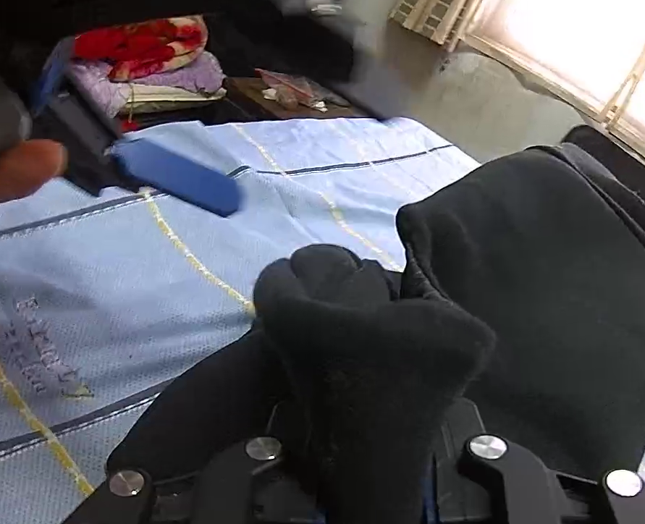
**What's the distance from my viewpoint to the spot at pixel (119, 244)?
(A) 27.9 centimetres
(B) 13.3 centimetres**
A

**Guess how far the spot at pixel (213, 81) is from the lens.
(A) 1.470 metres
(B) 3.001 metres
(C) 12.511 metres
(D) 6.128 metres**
A

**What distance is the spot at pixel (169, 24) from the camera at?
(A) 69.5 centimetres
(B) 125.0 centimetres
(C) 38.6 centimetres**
B

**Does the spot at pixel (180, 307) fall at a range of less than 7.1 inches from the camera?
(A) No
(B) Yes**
A

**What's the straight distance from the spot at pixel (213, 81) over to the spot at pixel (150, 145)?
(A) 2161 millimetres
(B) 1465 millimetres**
B

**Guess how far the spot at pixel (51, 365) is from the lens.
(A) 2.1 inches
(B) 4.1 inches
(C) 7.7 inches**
C

